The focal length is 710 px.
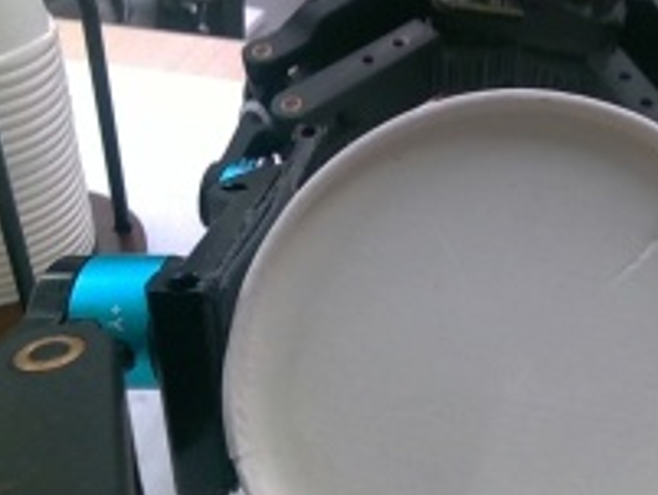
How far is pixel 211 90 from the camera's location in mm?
490

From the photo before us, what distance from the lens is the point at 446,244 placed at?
78 mm

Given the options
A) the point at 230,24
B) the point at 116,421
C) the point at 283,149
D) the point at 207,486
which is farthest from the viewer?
the point at 230,24

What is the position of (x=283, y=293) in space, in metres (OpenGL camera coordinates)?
(-0.005, -0.005, -0.080)

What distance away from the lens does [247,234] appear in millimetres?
87

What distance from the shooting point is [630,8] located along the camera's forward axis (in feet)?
0.569

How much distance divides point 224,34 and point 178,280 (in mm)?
1973

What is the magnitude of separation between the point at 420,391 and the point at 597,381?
1.9 centimetres

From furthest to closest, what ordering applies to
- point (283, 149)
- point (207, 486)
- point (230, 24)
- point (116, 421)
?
1. point (230, 24)
2. point (283, 149)
3. point (207, 486)
4. point (116, 421)

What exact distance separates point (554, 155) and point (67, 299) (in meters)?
0.058

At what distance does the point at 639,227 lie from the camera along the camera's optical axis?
74 millimetres

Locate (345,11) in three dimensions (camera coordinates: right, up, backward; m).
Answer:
(0.004, 0.061, -0.181)

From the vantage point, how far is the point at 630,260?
74 mm

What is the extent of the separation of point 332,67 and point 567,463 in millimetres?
118

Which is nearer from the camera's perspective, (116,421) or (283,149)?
(116,421)

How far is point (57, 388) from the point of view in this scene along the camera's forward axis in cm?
6.7

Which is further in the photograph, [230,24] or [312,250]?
[230,24]

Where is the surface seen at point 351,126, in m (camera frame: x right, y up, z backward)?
(0.006, 0.029, -0.167)

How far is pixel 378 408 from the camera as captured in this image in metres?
0.077

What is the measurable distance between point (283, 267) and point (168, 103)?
0.412m

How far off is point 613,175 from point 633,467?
0.102ft

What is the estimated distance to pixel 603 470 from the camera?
73 mm
